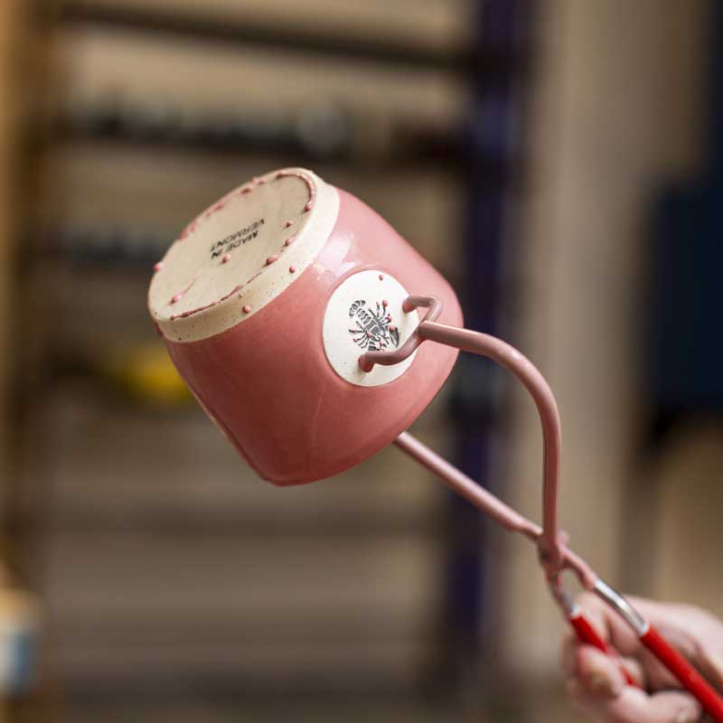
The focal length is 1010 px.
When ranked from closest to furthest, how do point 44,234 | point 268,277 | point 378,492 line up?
1. point 268,277
2. point 44,234
3. point 378,492

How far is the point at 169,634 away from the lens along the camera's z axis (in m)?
2.70

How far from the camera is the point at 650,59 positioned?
301 cm

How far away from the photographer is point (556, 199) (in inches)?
116

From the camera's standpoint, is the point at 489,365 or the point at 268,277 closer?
the point at 268,277

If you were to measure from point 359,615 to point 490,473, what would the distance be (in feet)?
1.90

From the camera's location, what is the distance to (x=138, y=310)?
2.65m

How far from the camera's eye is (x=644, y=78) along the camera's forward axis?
3.02 m

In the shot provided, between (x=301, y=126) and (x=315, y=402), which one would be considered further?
(x=301, y=126)

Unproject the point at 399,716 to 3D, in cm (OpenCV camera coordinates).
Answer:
(10, 90, 255)

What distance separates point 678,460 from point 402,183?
115 centimetres

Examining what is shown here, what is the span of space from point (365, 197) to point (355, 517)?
889mm

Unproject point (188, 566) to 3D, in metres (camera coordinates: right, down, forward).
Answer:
(-0.47, 0.55, 2.72)

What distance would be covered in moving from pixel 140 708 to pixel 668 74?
233 centimetres

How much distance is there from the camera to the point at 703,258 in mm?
2746

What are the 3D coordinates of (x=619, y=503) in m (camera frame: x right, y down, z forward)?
(0.77, 0.43, 3.02)

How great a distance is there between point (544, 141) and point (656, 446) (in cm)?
93

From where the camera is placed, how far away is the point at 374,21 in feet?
9.34

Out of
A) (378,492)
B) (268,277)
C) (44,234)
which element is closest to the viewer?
(268,277)

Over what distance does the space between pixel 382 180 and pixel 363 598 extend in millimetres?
1190

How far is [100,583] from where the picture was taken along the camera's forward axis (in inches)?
104

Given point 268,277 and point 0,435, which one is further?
point 0,435

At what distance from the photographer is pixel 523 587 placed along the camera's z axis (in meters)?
2.96
